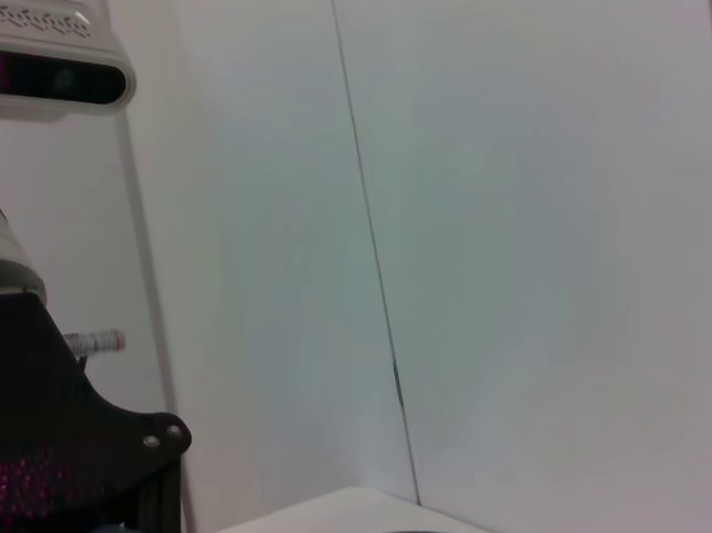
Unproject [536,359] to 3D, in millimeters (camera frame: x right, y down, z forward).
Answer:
(136, 70, 569)

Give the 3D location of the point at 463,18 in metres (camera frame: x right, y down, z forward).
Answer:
(0.079, -0.183, 0.559)

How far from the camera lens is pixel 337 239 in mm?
767

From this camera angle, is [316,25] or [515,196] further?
[316,25]

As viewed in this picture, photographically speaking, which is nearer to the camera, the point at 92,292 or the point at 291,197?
the point at 291,197

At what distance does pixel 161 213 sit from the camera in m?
1.181

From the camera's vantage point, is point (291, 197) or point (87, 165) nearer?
point (291, 197)

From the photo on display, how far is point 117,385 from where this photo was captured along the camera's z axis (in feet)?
4.543

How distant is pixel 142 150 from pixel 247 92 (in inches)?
15.63

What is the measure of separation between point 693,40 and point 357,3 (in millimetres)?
317

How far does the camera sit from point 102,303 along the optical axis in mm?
1373

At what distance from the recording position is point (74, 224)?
4.436 feet

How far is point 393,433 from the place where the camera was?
75.7 centimetres

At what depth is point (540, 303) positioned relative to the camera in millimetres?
554

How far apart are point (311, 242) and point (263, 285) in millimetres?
145

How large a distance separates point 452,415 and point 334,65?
33.9 cm

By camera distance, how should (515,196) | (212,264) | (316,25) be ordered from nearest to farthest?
1. (515,196)
2. (316,25)
3. (212,264)

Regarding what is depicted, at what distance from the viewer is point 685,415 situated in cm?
47.2

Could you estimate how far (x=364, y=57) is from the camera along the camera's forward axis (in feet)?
2.182

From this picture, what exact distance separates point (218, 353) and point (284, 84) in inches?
18.27

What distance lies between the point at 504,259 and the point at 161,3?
0.658 meters

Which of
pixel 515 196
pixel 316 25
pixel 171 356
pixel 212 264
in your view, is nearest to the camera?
pixel 515 196

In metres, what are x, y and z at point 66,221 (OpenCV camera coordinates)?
(-0.511, -0.081, 1.348)
